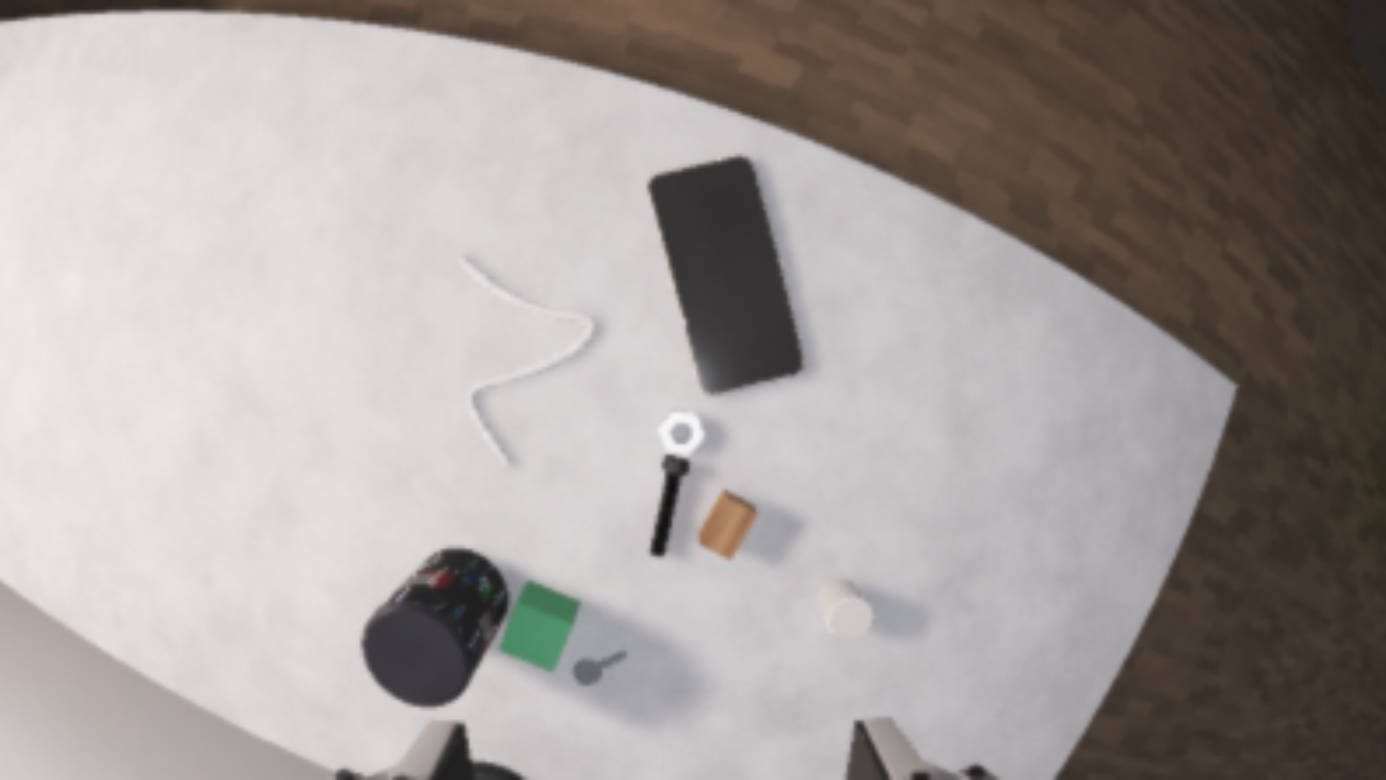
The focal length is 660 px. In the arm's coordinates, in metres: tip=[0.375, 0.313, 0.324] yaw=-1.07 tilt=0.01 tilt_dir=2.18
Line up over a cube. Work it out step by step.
Cube: at (540, 627)
Where the gripper would land: (662, 499)
Gap right in the picture ~ -0.082 m
Gap up in the picture ~ -0.082 m
Picture right, in the arm's axes = (cos(yaw), sin(yaw)) = (cos(-1.07), sin(-1.07)) = (0.480, -0.877)
Picture up, in the arm's axes = (-sin(yaw), cos(yaw)) = (0.877, 0.480)
Move = gap right * picture right + gap up * picture up = -0.082 * (0.480, -0.877) + (-0.082) * (0.877, 0.480) = (-0.111, 0.033) m
New position = tip + move = (0.375, 0.313) + (-0.111, 0.033) = (0.264, 0.346) m
Distance to move = sqrt((-0.111)**2 + 0.033**2) = 0.116 m
Already lined up (within 0.02 m)? 0.116 >= 0.02, so no
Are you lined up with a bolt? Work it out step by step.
Bolt: at (666, 505)
Where the gripper would land: (662, 499)
Gap right in the picture ~ 0.003 m
Gap up in the picture ~ -0.003 m
Picture right, in the arm's axes = (cos(yaw), sin(yaw)) = (cos(-1.07), sin(-1.07)) = (0.480, -0.877)
Picture up, in the arm's axes = (-sin(yaw), cos(yaw)) = (0.877, 0.480)
Move = gap right * picture right + gap up * picture up = 0.003 * (0.480, -0.877) + (-0.003) * (0.877, 0.480) = (-0.001, -0.004) m
New position = tip + move = (0.375, 0.313) + (-0.001, -0.004) = (0.374, 0.309) m
Distance to move = sqrt((-0.001)**2 + (-0.004)**2) = 0.004 m
Lined up (within 0.02 m)? 0.004 < 0.02, so yes
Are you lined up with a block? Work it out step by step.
Block: at (726, 526)
Where the gripper would land: (662, 499)
Gap right in the picture ~ 0.042 m
Gap up in the picture ~ -0.014 m
Picture right, in the arm's axes = (cos(yaw), sin(yaw)) = (cos(-1.07), sin(-1.07)) = (0.480, -0.877)
Picture up, in the arm's axes = (-sin(yaw), cos(yaw)) = (0.877, 0.480)
Move = gap right * picture right + gap up * picture up = 0.042 * (0.480, -0.877) + (-0.014) * (0.877, 0.480) = (0.008, -0.044) m
New position = tip + move = (0.375, 0.313) + (0.008, -0.044) = (0.383, 0.269) m
Distance to move = sqrt(0.008**2 + (-0.044)**2) = 0.045 m
Lined up (within 0.02 m)? 0.045 >= 0.02, so no
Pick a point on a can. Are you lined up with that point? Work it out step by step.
Can: at (435, 627)
Where the gripper would land: (662, 499)
Gap right in the picture ~ -0.132 m
Gap up in the picture ~ -0.052 m
Picture right, in the arm's axes = (cos(yaw), sin(yaw)) = (cos(-1.07), sin(-1.07)) = (0.480, -0.877)
Picture up, in the arm's axes = (-sin(yaw), cos(yaw)) = (0.877, 0.480)
Move = gap right * picture right + gap up * picture up = -0.132 * (0.480, -0.877) + (-0.052) * (0.877, 0.480) = (-0.109, 0.091) m
New position = tip + move = (0.375, 0.313) + (-0.109, 0.091) = (0.266, 0.404) m
Distance to move = sqrt((-0.109)**2 + 0.091**2) = 0.142 m
Lined up (within 0.02 m)? 0.142 >= 0.02, so no
